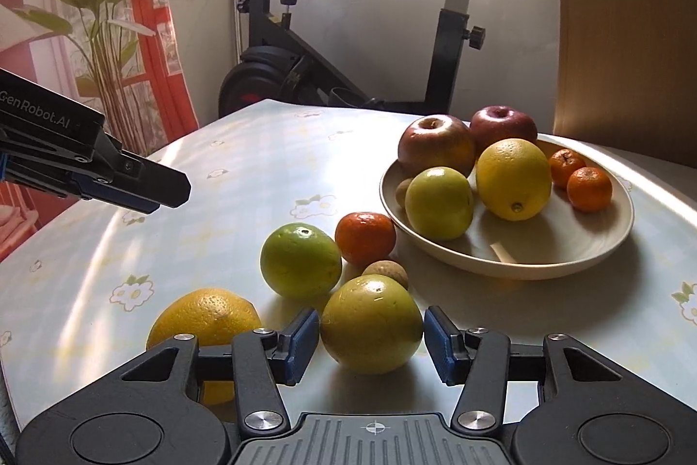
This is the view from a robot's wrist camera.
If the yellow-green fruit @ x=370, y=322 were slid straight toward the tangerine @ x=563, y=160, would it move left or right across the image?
right

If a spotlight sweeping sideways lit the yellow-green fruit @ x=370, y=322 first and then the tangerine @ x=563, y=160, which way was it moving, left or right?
right

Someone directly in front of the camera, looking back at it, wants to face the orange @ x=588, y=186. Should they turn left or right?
left

